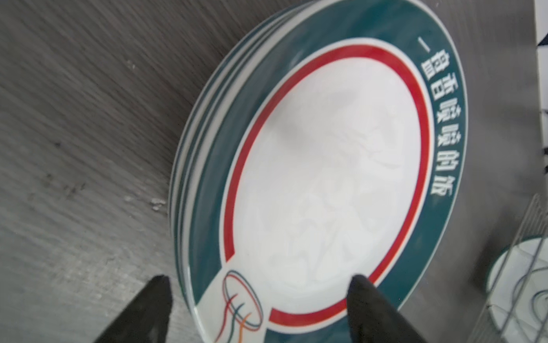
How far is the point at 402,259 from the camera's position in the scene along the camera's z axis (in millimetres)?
209

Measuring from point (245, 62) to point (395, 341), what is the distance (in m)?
0.085

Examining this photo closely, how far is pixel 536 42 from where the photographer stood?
1.120 ft

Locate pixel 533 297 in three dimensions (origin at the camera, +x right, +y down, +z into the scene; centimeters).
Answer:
(34.6, 15.5, 39.8)

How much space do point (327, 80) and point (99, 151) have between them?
0.113 m

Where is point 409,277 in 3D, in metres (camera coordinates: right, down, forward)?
(0.098, 0.071, 0.209)

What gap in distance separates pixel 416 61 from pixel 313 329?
0.163 m

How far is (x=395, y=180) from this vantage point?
19.8 centimetres

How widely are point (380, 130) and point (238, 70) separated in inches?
4.51

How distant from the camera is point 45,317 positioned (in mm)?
124

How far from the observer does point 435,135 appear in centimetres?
18.9

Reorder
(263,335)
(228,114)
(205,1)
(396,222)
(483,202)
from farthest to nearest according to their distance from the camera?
1. (483,202)
2. (396,222)
3. (263,335)
4. (205,1)
5. (228,114)

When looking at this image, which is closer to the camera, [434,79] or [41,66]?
[41,66]

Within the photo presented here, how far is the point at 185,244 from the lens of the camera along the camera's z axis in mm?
95

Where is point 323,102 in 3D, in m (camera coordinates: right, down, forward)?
(0.026, -0.035, 0.139)

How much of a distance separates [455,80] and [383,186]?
77mm

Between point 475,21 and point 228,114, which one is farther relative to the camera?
point 475,21

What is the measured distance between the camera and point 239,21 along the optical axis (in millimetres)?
130

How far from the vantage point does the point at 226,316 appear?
12.6 cm

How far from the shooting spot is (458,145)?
0.193m

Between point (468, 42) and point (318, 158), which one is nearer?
point (318, 158)

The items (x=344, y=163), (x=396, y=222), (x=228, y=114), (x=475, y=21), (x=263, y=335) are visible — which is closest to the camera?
(x=228, y=114)

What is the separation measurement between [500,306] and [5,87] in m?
0.562
